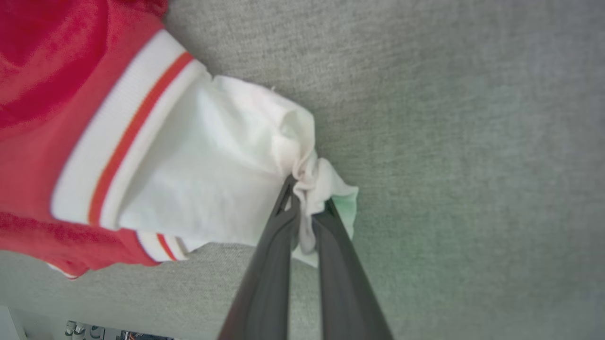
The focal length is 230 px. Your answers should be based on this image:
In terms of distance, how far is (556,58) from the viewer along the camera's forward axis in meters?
0.069
